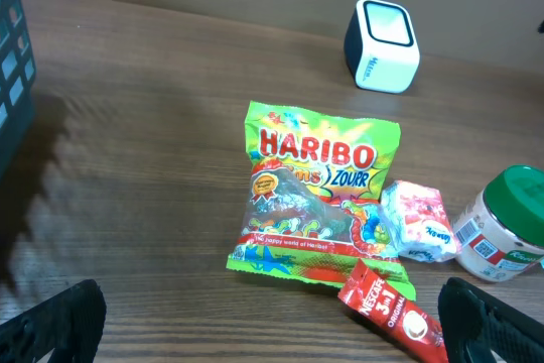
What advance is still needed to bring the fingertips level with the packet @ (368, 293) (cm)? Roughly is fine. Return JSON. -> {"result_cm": 10}
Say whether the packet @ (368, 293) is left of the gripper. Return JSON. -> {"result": false}
